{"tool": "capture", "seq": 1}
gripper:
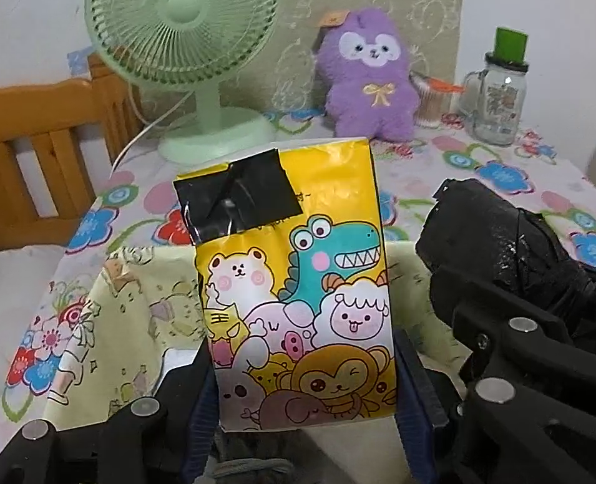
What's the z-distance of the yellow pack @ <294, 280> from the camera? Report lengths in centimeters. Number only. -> 9.3
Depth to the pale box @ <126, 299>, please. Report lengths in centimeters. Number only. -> 20.3
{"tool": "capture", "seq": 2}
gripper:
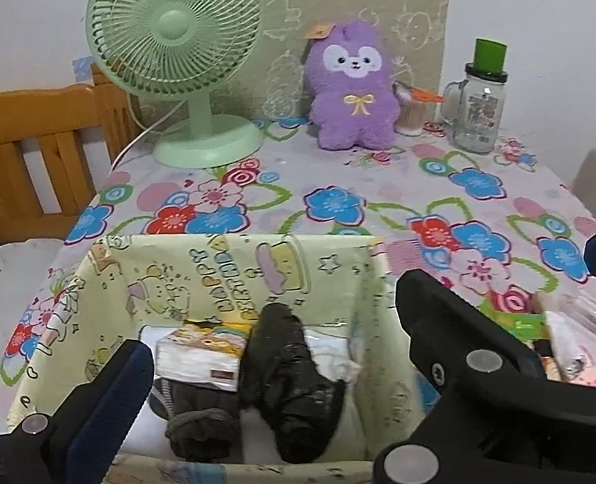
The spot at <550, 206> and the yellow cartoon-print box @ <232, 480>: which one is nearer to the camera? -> yellow cartoon-print box @ <232, 480>
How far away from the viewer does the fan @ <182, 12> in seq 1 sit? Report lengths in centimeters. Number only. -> 31.9
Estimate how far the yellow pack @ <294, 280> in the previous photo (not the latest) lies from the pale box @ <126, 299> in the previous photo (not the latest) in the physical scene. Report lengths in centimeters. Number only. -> 14.9
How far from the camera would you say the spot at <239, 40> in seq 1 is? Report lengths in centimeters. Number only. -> 37.5
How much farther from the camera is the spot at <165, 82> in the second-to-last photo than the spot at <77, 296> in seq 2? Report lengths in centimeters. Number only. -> 18.4
